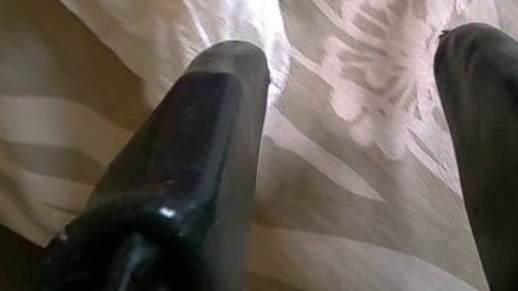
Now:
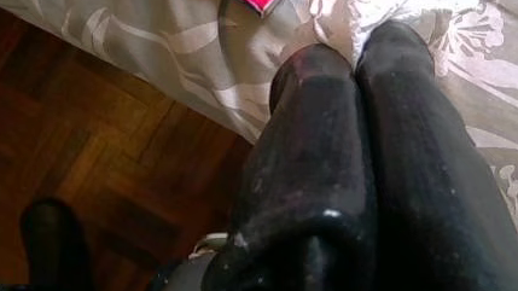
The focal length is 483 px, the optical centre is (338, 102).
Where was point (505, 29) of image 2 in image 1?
hidden
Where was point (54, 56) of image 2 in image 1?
out of view
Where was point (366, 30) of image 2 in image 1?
moved
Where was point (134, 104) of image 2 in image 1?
out of view
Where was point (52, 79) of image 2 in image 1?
out of view
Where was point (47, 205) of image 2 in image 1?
out of view
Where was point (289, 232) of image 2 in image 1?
on the gripper
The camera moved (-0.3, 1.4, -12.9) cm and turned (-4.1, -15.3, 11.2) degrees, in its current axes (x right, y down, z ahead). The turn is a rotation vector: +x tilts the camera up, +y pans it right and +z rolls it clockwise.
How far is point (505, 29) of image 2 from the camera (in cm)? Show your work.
Same point in image 1: hidden, so can't triangulate
Depth by eye ≈ 25.3 cm
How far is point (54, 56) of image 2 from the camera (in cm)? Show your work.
Same point in image 1: out of view, so can't triangulate
Depth by eye ≈ 66.3 cm
